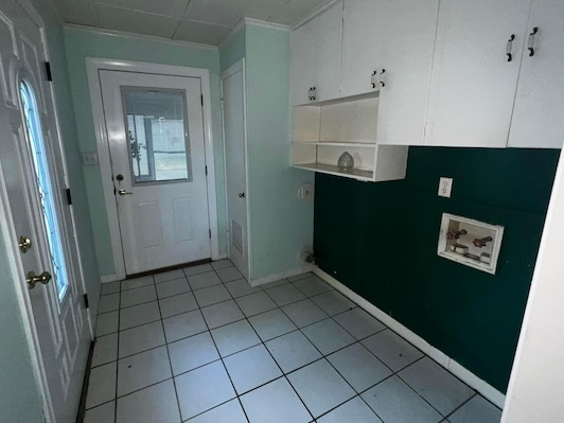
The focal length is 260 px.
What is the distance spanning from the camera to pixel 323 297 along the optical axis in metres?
2.54

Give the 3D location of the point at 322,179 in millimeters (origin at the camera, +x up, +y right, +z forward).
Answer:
(329, 399, 2647)

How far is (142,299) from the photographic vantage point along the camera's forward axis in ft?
7.97

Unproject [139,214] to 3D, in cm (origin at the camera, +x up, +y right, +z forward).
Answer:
(-2, -149, 268)

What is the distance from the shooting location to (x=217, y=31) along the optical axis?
2267 millimetres

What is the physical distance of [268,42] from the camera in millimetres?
2213

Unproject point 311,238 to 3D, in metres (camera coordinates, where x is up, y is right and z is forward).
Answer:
(-0.28, 0.31, 2.94)

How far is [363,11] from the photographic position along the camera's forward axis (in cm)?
163

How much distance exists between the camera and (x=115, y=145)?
2430mm

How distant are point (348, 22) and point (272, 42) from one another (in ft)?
2.47

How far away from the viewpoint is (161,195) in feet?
8.97

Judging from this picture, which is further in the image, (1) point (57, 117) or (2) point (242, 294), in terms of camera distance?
(2) point (242, 294)

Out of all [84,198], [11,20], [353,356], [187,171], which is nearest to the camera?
[11,20]

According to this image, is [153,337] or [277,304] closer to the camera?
[153,337]

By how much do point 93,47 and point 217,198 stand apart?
1.81 meters

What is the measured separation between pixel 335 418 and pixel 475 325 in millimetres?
950

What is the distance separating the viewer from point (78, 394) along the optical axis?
147 centimetres

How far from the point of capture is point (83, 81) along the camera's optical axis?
2196 mm

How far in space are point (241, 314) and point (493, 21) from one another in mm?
2383

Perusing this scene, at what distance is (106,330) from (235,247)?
4.53 feet

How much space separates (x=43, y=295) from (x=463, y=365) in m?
2.29

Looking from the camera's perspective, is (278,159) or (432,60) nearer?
(432,60)

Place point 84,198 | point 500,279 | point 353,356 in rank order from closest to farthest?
point 500,279
point 353,356
point 84,198
